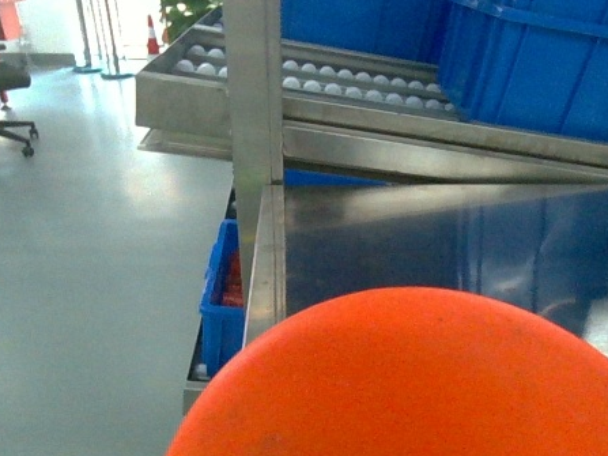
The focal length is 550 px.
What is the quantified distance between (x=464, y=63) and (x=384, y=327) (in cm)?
91.9

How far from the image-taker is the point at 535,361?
7.2cm

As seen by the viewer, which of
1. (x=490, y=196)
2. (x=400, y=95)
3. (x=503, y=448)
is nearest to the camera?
(x=503, y=448)

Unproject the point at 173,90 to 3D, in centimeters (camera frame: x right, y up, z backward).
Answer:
(-16.8, 17.7, -72.4)

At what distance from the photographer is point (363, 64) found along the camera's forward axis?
3.808 ft

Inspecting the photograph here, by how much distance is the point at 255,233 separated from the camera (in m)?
0.775

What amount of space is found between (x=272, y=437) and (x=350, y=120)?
28.18 inches

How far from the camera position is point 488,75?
0.792m

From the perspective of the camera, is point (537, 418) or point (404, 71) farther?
point (404, 71)

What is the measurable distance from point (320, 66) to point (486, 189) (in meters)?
0.545

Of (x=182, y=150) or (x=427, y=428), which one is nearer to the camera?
(x=427, y=428)

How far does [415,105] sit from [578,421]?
3.131 feet

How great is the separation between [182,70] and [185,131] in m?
0.206

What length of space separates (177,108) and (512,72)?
1.532 feet

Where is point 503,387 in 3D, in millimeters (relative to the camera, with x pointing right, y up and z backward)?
(26, -20, -68)

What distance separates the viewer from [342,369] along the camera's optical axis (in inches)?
2.81

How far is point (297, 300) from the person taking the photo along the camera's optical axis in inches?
19.32

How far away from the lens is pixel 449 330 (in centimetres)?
7.6

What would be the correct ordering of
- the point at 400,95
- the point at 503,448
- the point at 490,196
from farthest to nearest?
1. the point at 400,95
2. the point at 490,196
3. the point at 503,448

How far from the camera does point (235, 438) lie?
0.068 meters

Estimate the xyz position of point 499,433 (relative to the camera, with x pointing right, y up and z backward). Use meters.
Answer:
(0.024, -0.025, -0.064)

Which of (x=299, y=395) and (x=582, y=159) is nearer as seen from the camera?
(x=299, y=395)

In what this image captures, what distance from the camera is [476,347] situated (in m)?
0.073
